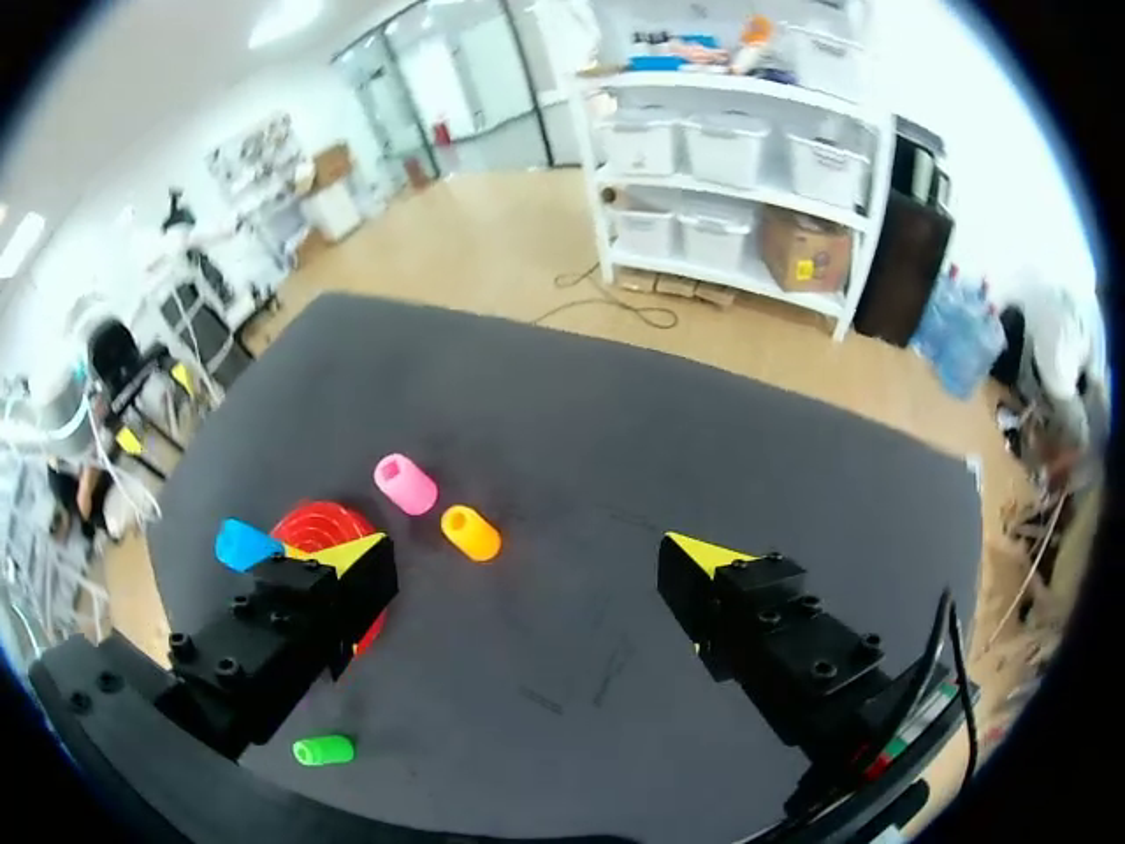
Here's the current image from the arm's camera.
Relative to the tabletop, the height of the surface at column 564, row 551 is 0 millimetres.
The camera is 290 millimetres above the tabletop.
